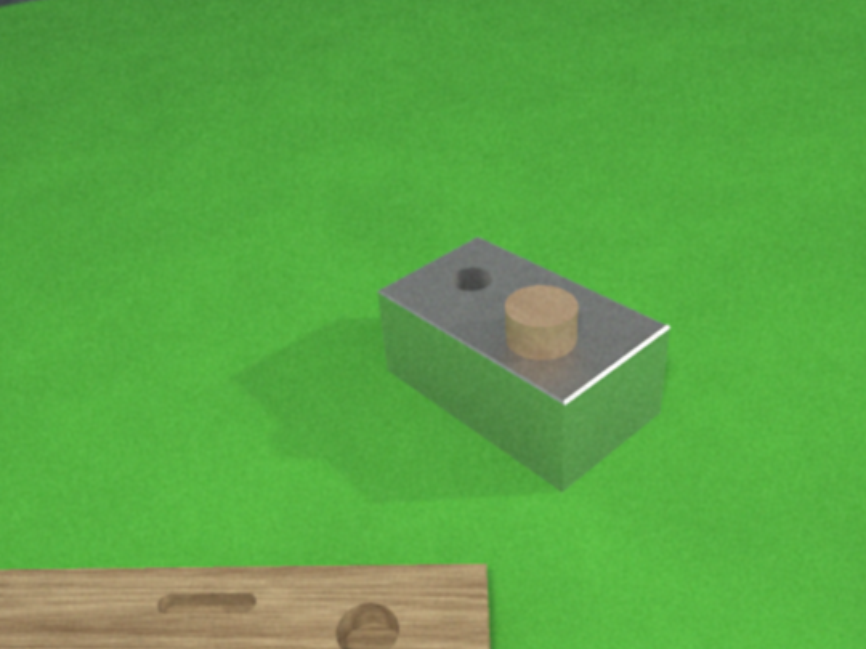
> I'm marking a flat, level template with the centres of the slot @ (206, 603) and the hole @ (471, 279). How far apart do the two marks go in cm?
11.9
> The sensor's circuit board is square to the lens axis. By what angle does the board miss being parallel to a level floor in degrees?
54
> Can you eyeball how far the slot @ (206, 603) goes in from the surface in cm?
0.5
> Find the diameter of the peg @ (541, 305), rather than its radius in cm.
2.0
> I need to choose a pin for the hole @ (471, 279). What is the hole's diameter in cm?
1.3
